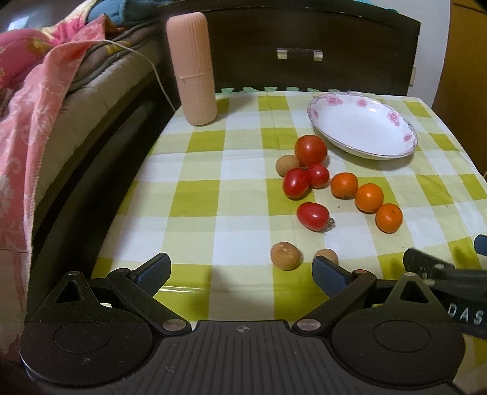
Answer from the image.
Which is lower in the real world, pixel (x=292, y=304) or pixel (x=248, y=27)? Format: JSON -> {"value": "pixel (x=292, y=304)"}
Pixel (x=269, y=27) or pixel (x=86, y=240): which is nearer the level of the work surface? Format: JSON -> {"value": "pixel (x=86, y=240)"}
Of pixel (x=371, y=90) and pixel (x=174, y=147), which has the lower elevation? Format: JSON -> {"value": "pixel (x=174, y=147)"}
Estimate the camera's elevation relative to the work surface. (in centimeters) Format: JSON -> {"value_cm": 19.9}
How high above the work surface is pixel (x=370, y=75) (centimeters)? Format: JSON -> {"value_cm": 6.0}
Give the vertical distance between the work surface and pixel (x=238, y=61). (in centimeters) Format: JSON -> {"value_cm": 6.7}
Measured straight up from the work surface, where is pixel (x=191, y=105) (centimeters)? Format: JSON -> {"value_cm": 4.2}
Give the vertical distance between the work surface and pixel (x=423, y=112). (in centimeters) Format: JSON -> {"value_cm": 2.4}
